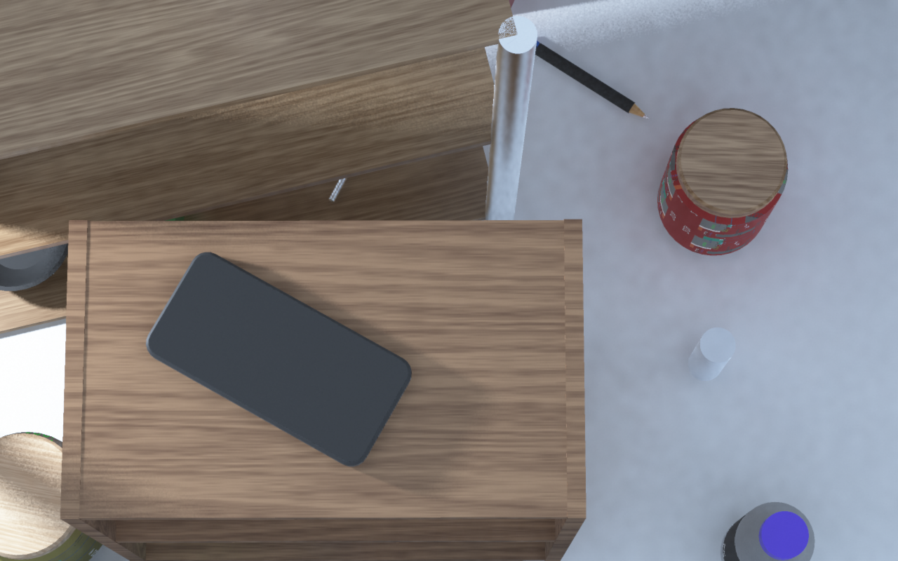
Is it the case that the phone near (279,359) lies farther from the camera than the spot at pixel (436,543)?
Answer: no
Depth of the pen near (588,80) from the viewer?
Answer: about 170 cm
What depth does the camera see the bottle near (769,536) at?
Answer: about 151 cm
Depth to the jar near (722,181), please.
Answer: about 156 cm
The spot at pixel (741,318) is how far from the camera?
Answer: about 167 cm
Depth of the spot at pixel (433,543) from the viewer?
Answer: about 163 cm
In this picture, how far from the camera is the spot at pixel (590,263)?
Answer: about 168 cm
